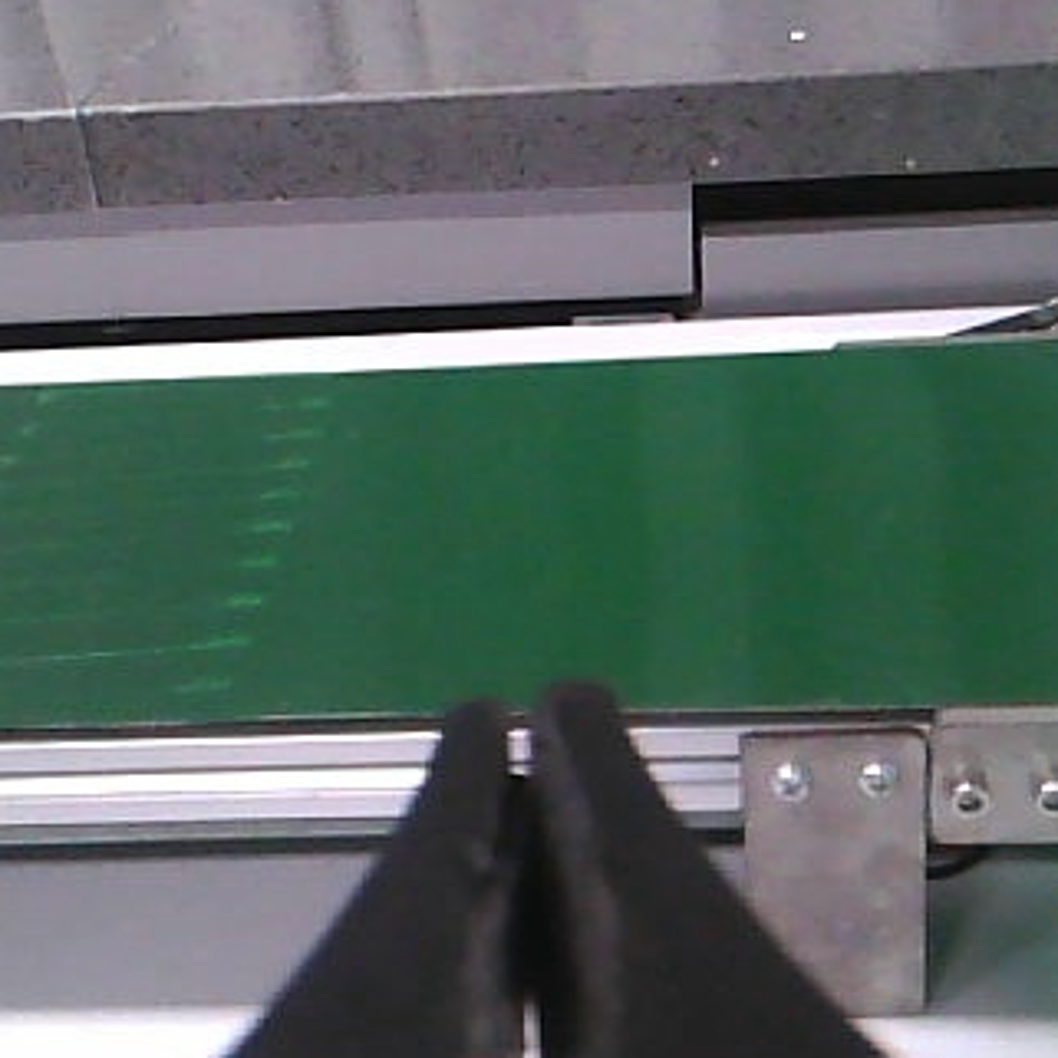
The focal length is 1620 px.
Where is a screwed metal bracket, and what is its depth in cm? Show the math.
Position in the image: (835, 799)
Endpoints: (749, 871), (924, 871)
Span in the image = 924 - 749 = 175 px
Actual span: about 3.2 cm
Depth = focal length * actual span / span in the image = 1620 * 3.2 / 175 = 29.6 cm
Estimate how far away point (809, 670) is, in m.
0.308
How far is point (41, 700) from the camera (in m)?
0.319
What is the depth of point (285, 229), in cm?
61.7
